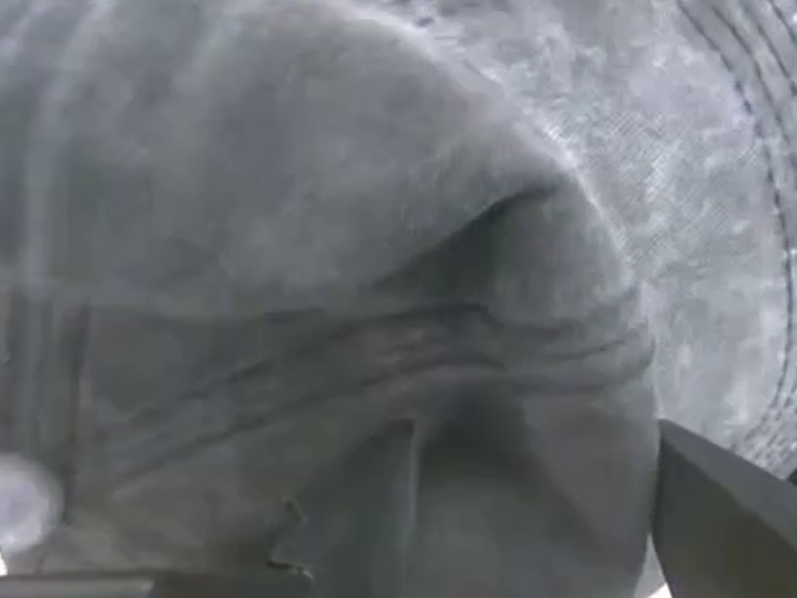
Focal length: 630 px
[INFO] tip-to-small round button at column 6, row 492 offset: Left by 0.09m, down by 0.01m, back by 0.00m.
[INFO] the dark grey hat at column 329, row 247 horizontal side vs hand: Left.
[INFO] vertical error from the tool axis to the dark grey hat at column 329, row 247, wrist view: Up by 0.03m.
